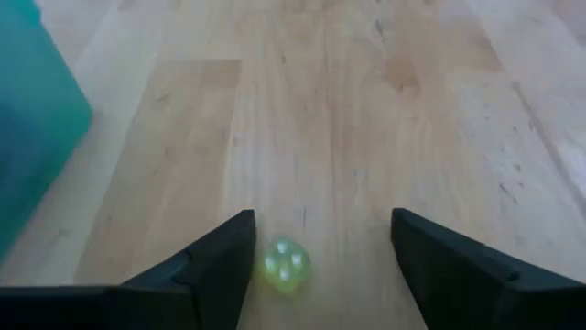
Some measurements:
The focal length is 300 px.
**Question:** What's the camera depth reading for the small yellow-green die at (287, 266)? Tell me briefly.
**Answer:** 3.6 inches, roughly.

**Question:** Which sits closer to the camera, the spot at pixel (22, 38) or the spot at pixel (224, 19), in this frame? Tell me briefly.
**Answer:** The spot at pixel (22, 38) sits closer.

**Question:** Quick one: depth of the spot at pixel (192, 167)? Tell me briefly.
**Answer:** Close to 5.0 inches.

